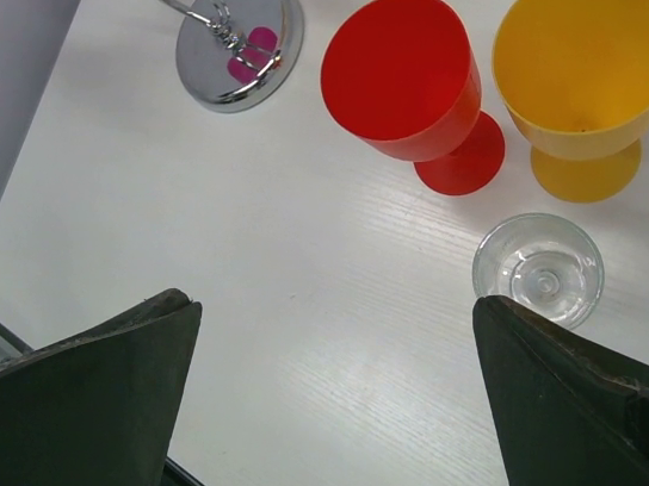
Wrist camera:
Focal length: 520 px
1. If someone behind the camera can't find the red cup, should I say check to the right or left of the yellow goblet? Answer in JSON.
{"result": "left"}
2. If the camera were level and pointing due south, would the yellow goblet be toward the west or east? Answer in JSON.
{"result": "west"}
